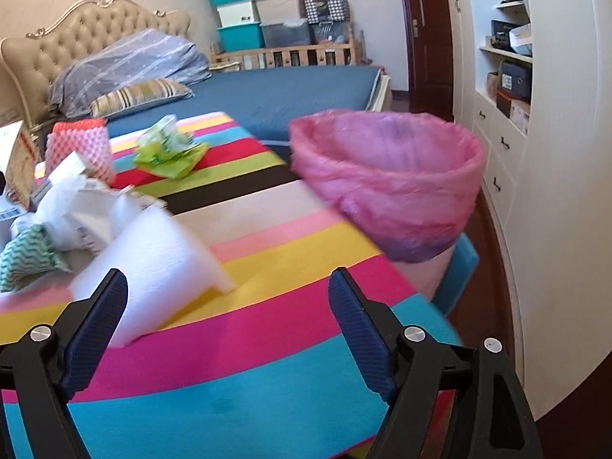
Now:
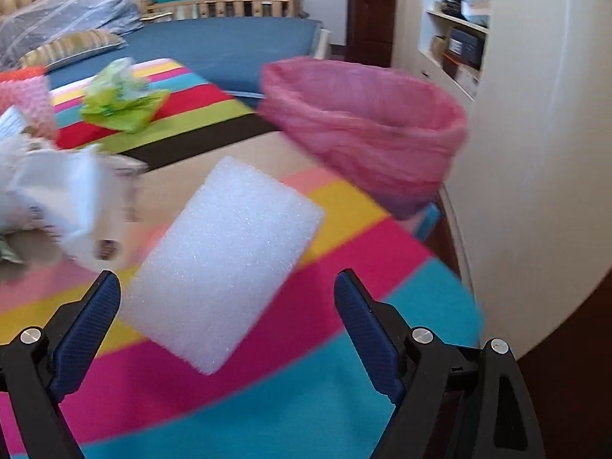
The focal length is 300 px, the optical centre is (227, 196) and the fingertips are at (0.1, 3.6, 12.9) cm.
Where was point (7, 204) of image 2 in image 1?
[62, 226]
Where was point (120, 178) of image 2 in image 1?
[146, 213]
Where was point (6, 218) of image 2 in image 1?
[61, 236]
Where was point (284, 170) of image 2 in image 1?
[292, 214]
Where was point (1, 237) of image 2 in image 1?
[56, 251]
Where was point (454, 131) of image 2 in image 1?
[463, 171]
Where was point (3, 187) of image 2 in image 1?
[60, 213]
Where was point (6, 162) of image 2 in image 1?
[65, 195]
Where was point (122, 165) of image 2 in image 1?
[145, 204]
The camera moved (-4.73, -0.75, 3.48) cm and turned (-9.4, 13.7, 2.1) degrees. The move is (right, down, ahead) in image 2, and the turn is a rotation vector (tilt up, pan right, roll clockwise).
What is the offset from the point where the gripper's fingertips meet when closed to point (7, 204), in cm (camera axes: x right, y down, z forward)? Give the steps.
Match in image 1: (62, 226)
Lens distortion: too large to triangulate
Estimated depth ≈ 15.6 cm
Right of the camera ≈ -14.4 cm
Down from the camera ≈ 0.6 cm
From the fingertips = (right, down, depth) - fingertips = (-14.4, 0.6, 15.6) - (0.1, 3.6, 12.9) = (-14.5, -3.0, 2.7) cm
Would the fingertips close on that exact spot? no
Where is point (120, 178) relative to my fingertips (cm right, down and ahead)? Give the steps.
Match in image 1: (146, 213)
Lens distortion: small
With the camera's turn undone = (146, 213) rotated by (9.4, -13.7, -2.1) degrees = (61, 167)
Parallax in x = 61 - 120 = -59 px
Pixels from centre = 61 - 227 = -166 px
Depth = (focal length * move right - pixels from centre * move ahead) / parallax = (300 * (-4.73) - (-166) * 3.48) / (-59) = (-1419 - (-577.68)) / (-59) = -841.32 / (-59) = 14.3 cm
Right of the camera ≈ -5.4 cm
Down from the camera ≈ -0.9 cm
From the fingertips = (right, down, depth) - fingertips = (-5.4, -0.9, 14.3) - (0.1, 3.6, 12.9) = (-5.5, -4.5, 1.4) cm
Would the fingertips close on that exact spot? no
